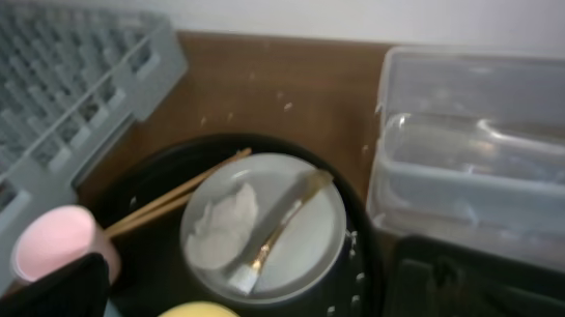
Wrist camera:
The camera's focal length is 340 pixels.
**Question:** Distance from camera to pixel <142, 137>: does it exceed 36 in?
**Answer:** Nope.

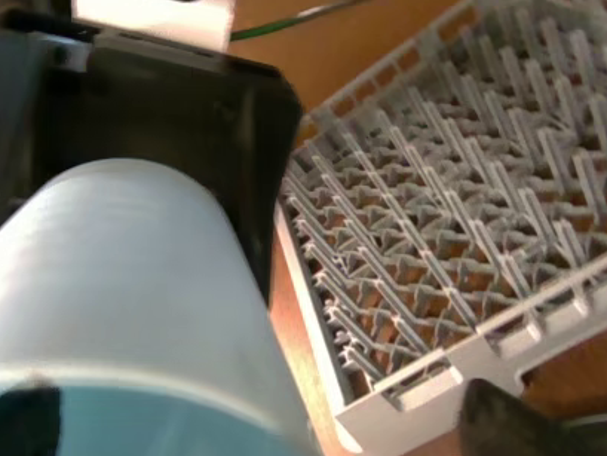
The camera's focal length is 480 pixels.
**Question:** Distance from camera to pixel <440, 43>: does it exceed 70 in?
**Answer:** Nope.

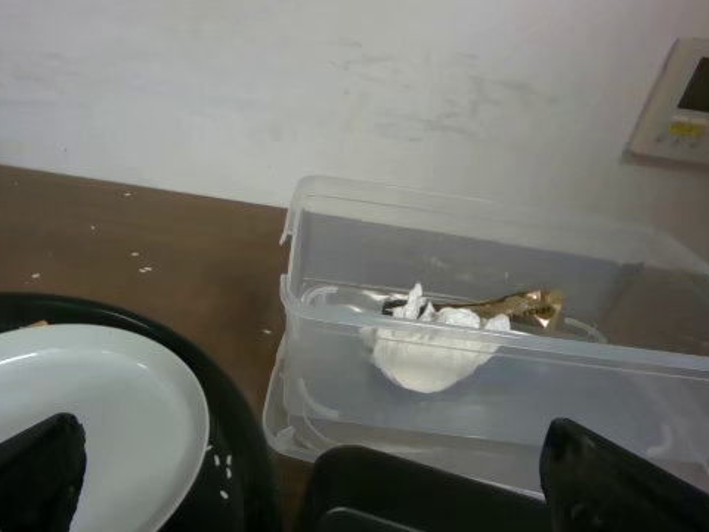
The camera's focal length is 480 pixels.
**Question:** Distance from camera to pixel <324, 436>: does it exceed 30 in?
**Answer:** Nope.

